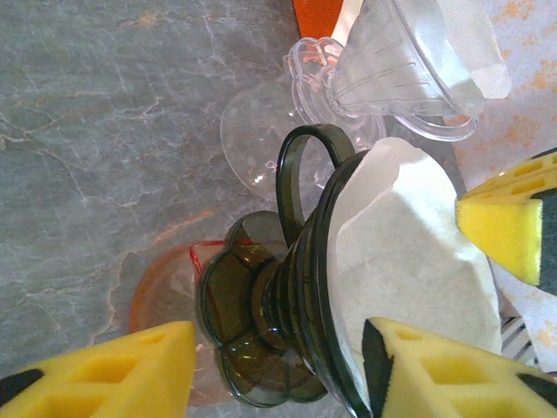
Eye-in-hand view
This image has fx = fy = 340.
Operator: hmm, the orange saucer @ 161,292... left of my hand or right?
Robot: left
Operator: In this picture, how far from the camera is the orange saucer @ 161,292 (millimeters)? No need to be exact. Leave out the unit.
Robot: 224
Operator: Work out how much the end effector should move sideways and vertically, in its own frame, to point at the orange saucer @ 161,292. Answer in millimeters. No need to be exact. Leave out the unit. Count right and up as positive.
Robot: [-77, -74]
